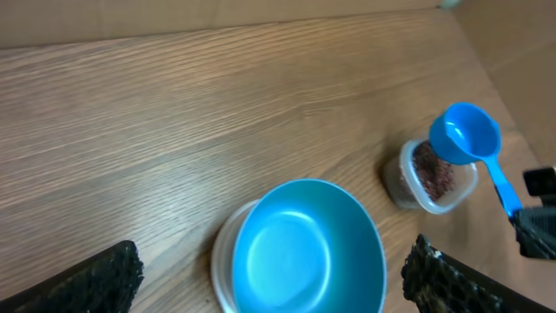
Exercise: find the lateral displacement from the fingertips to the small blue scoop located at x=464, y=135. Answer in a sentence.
I'd say 28.6 centimetres right.

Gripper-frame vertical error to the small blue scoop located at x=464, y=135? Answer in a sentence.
Move the gripper 8.7 centimetres down.

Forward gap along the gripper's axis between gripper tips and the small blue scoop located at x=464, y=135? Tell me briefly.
33.2 centimetres along the approach axis.

